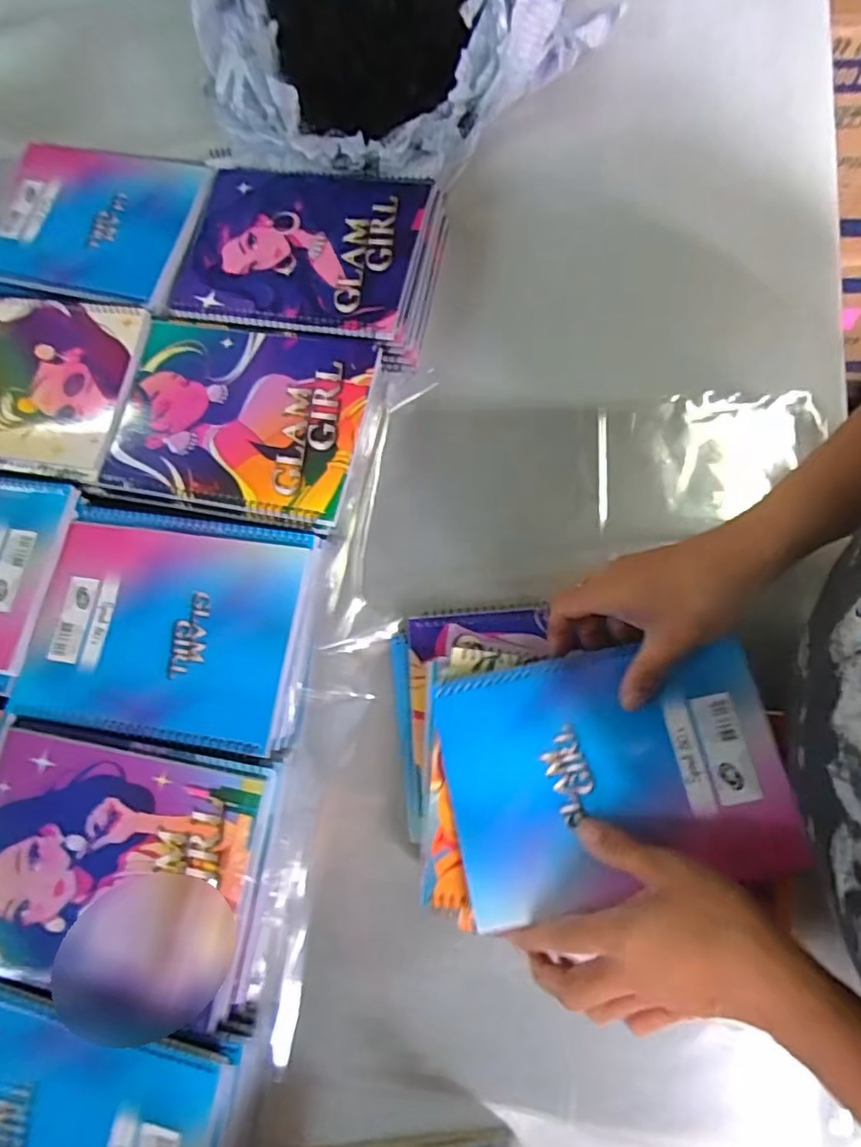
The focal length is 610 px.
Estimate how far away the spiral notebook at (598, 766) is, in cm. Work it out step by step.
Opposite edges: (451, 812), (778, 749)
Real span ≈ 20.4 cm
Span in the image = √((778 − 451)² + (812 − 749)²) = 333 px
Depth = focal length × real span ÷ span in the image = 610 × 20.4 ÷ 333 = 37.4 cm
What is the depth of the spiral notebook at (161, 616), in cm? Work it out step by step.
Opposite edges: (38, 614), (302, 659)
Real span ≈ 19.3 cm
Span in the image = √((302 − 38)² + (659 − 614)²) = 268 px
Depth = focal length × real span ÷ span in the image = 610 × 19.3 ÷ 268 = 43.9 cm
